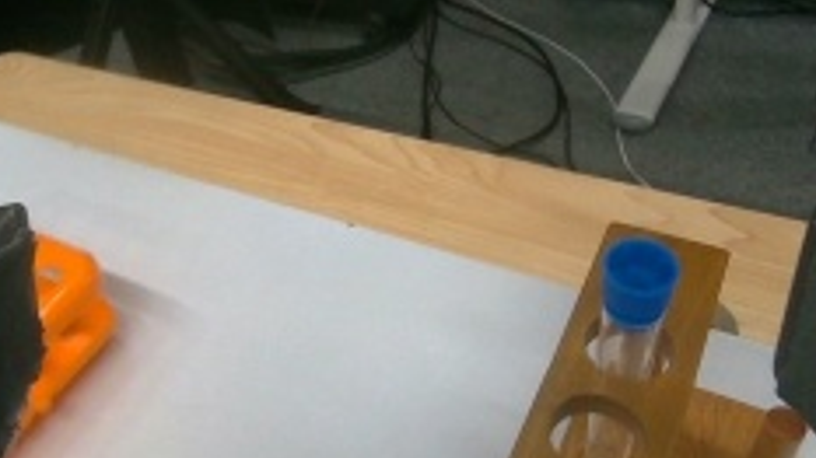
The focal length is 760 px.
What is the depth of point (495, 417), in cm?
28.8
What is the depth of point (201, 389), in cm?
32.0
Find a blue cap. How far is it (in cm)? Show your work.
Location: (642, 263)
Edge pixels: (640, 239), (640, 326)
Size in pixels = 326 − 239 = 87 px
Actual size ≈ 2.0 cm
Depth = focal length × actual size ÷ size in pixels = 760 × 2.0 ÷ 87 = 17.5 cm
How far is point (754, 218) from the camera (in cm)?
37.1
